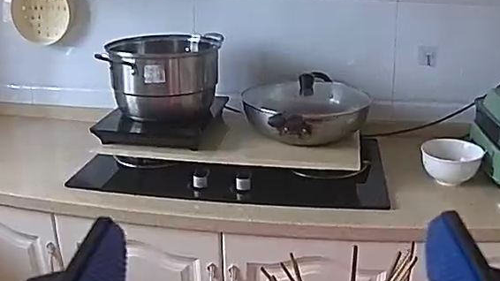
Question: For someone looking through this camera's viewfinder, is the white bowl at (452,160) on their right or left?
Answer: Right

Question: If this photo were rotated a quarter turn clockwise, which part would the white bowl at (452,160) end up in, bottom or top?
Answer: Bottom

